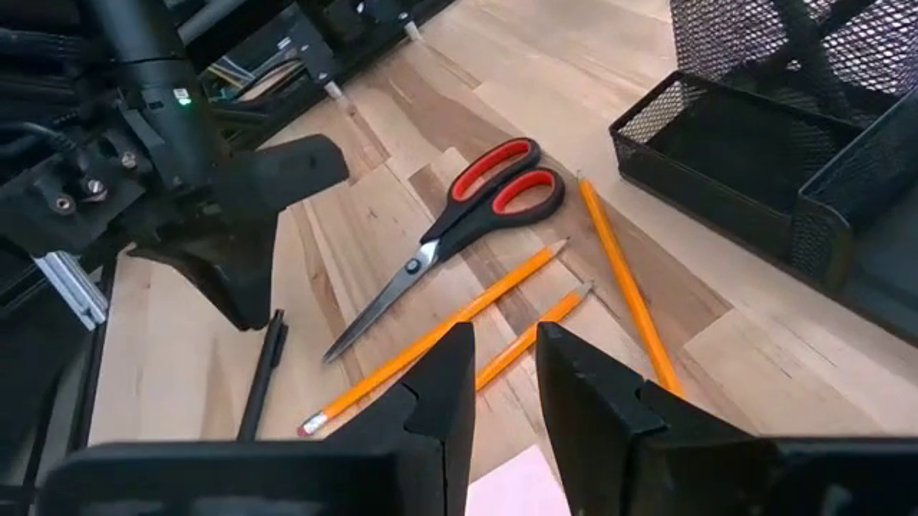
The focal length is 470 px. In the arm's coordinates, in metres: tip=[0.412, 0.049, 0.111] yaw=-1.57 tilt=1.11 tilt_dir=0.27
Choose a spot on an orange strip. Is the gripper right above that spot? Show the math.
Orange strip: pixel (661, 363)
Spot straight below the gripper: (627, 464)
Offset right in the picture ≈ 0.023 m
Offset up in the picture ≈ 0.038 m
Picture right, in the arm's axes = (cos(yaw), sin(yaw)) = (cos(-1.57), sin(-1.57)) = (0.001, -1.000)
Picture up, in the arm's axes = (-sin(yaw), cos(yaw)) = (1.000, 0.001)
Move = offset right × picture right + offset up × picture up = 0.023 × (0.001, -1.000) + 0.038 × (1.000, 0.001) = (0.038, -0.023) m
New position = tip + move = (0.412, 0.049) + (0.038, -0.023) = (0.450, 0.026) m
Length of the move = √(0.038² + (-0.023)²) = 0.044 m
Lined up (within 0.02 m)? 0.044 ≥ 0.02, so no
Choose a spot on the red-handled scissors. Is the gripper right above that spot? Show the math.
Red-handled scissors: pixel (476, 214)
Spot straight below the gripper: (627, 464)
Offset right in the picture ≈ -0.060 m
Offset up in the picture ≈ 0.155 m
Picture right, in the arm's axes = (cos(yaw), sin(yaw)) = (cos(-1.57), sin(-1.57)) = (0.001, -1.000)
Picture up, in the arm's axes = (-sin(yaw), cos(yaw)) = (1.000, 0.001)
Move = offset right × picture right + offset up × picture up = -0.060 × (0.001, -1.000) + 0.155 × (1.000, 0.001) = (0.155, 0.060) m
New position = tip + move = (0.412, 0.049) + (0.155, 0.060) = (0.567, 0.109) m
Length of the move = √(0.155² + 0.060²) = 0.166 m
Lined up (within 0.02 m)? 0.166 ≥ 0.02, so no
